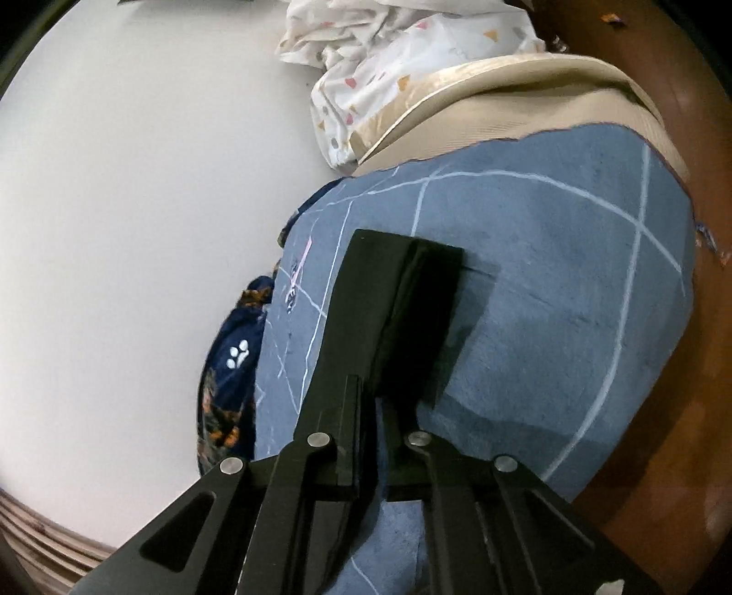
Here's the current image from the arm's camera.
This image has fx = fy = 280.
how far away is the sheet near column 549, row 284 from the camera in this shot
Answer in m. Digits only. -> 0.085
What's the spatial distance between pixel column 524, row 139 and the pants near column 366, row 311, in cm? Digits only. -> 12.9
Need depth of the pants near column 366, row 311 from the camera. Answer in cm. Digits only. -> 13.3
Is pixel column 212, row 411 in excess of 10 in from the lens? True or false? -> true
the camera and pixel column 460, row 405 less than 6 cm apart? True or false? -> false
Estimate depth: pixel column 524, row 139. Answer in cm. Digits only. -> 11.8
